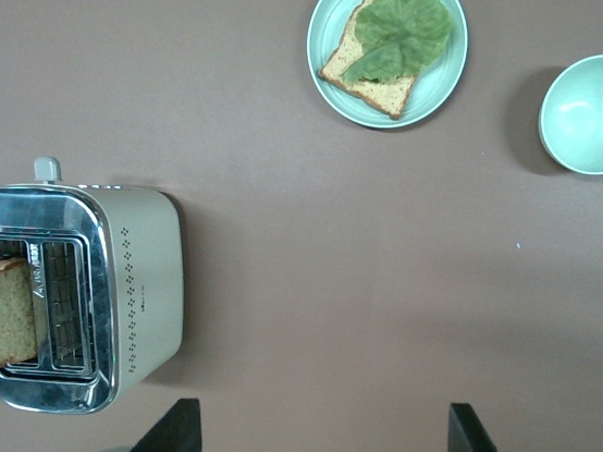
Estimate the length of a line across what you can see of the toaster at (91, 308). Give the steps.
Actual span ≈ 25.5 cm
Opposite edges: (91, 185), (91, 412)
Apparent span = 412 - 185 = 227 px
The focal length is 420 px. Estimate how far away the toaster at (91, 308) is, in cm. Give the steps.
Distance from the camera = focal length × actual span / apparent span = 420 × 25.5 / 227 = 47.2 cm
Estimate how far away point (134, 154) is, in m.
0.586
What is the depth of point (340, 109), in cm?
53.8
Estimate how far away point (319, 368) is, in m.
0.620
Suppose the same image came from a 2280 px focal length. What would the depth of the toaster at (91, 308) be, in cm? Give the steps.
Distance from the camera = focal length × actual span / apparent span = 2280 × 25.5 / 227 = 256.1 cm
